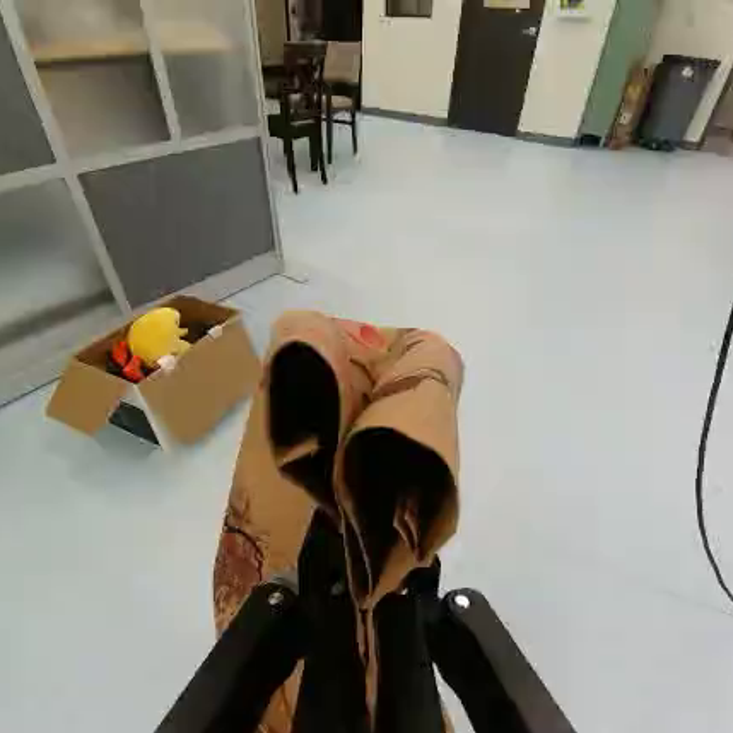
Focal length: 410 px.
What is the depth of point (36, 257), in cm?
137.4
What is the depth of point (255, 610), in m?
0.12
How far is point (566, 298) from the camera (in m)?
2.15
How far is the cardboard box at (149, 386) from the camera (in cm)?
123.6
